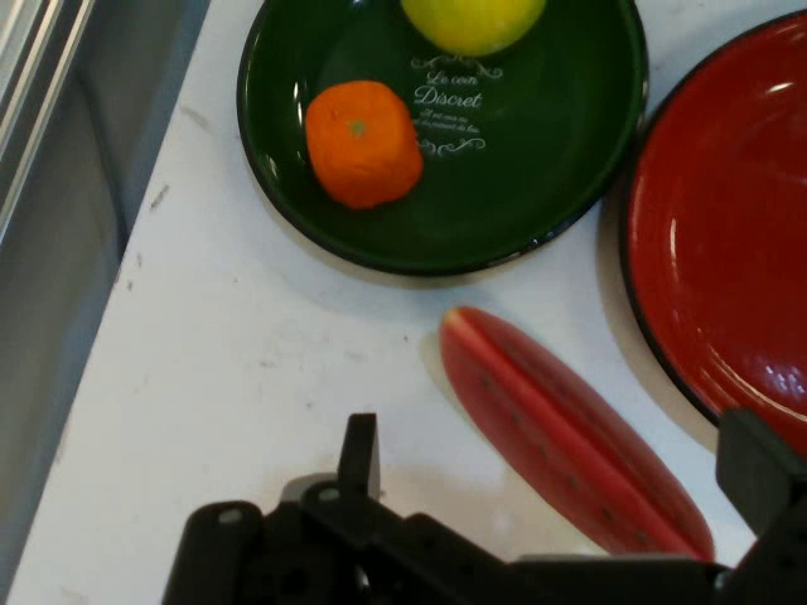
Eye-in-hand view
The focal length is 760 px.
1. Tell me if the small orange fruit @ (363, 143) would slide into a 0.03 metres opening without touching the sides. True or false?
false
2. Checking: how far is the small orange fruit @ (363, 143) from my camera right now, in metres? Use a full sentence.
The small orange fruit @ (363, 143) lies at roughly 0.394 metres from the camera.
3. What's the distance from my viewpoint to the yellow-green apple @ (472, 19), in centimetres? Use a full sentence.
The range from the camera to the yellow-green apple @ (472, 19) is 39.3 centimetres.
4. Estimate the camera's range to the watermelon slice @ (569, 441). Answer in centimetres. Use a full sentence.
Relative to the camera, the watermelon slice @ (569, 441) sits at a depth of 32.6 centimetres.
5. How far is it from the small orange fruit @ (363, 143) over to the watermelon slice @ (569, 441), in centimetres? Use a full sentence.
Taking depth into account, the small orange fruit @ (363, 143) and the watermelon slice @ (569, 441) are 18.2 centimetres apart.
